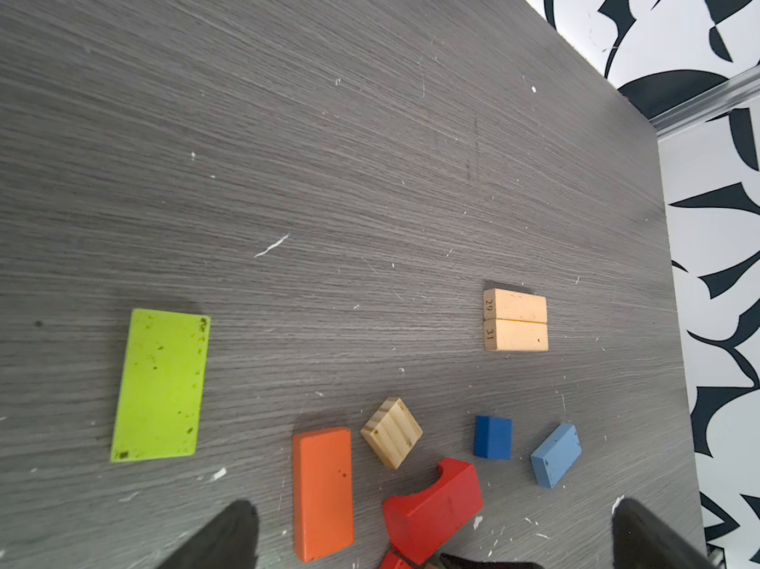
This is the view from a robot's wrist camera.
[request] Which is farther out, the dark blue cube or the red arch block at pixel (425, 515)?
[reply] The dark blue cube.
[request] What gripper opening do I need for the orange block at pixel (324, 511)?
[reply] About 3 cm.
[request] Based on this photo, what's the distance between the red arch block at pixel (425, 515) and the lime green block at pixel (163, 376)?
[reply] About 16 cm.
